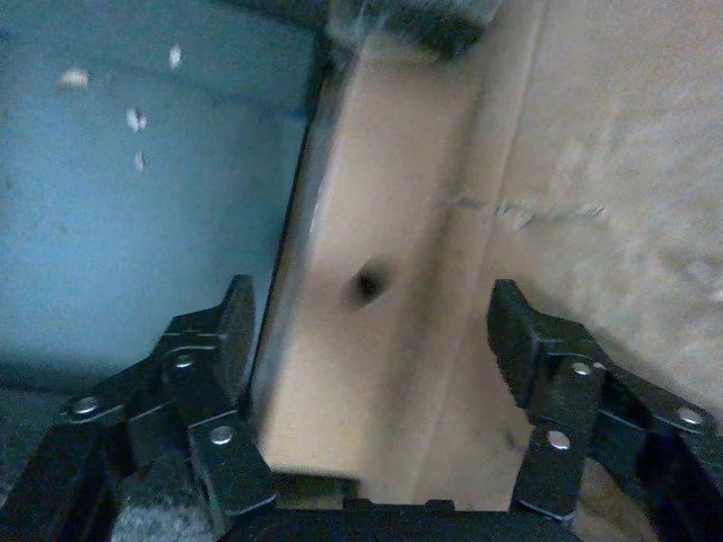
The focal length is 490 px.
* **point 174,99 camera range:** 25.8 cm
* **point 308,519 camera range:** 6.9 cm
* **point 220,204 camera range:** 27.6 cm
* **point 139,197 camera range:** 26.4 cm
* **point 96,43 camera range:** 23.9 cm
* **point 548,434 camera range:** 8.9 cm
